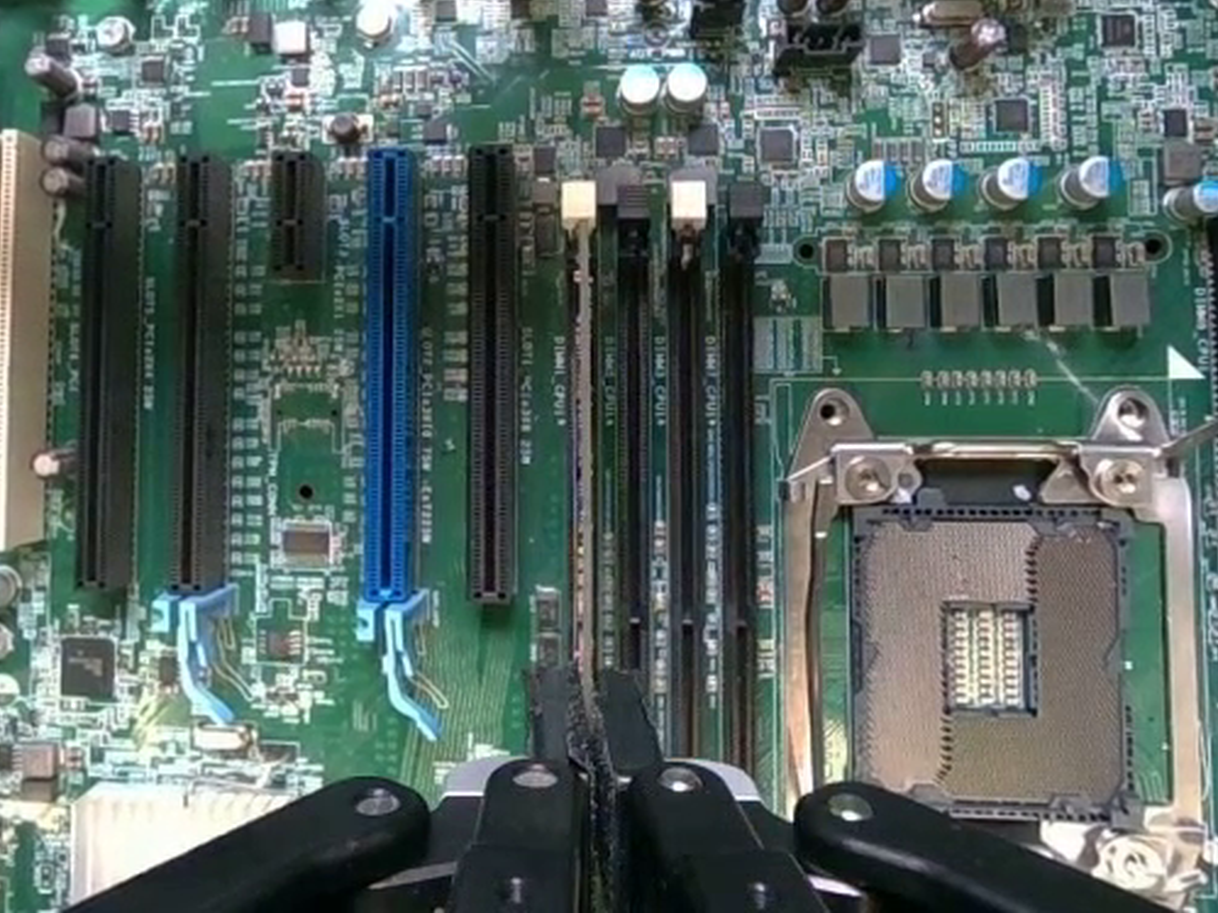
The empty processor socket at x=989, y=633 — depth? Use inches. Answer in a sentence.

The depth is 7.2 inches.

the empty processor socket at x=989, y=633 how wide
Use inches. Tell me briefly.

Looks like 1.9 inches.

